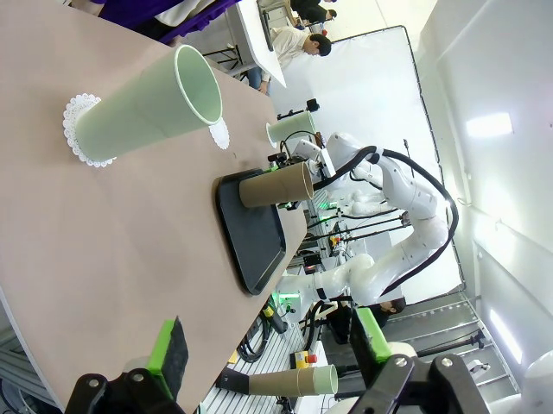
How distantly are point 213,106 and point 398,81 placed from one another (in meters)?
3.72

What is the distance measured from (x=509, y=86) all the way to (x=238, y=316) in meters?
3.21

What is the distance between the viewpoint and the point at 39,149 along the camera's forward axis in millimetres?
252

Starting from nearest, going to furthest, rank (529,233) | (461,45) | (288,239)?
(288,239)
(529,233)
(461,45)

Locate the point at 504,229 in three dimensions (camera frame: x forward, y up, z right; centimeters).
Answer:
(294.3, -19.1, 270.7)

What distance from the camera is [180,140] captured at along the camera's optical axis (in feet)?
1.81

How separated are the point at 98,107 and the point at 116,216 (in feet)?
0.43

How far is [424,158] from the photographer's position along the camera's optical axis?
3540mm

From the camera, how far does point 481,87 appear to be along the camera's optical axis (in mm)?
2725

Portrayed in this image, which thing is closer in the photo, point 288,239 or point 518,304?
point 288,239

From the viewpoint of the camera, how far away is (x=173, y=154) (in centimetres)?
51.5

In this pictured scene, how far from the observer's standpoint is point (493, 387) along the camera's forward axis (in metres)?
2.64

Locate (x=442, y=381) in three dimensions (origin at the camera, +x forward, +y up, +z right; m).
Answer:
(0.085, -0.058, 0.059)

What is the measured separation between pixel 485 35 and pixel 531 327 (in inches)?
124.12

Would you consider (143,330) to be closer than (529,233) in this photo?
Yes

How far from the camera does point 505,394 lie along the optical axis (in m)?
2.49

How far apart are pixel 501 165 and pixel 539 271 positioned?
4.012 ft

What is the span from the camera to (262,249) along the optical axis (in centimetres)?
81.4

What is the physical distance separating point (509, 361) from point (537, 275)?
140.6cm

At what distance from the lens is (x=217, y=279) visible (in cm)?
55.4

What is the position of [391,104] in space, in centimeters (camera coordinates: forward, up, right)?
(341.5, 130.3, 143.9)

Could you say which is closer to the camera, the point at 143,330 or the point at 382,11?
the point at 143,330

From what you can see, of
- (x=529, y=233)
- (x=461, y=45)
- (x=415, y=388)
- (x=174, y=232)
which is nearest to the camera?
(x=415, y=388)
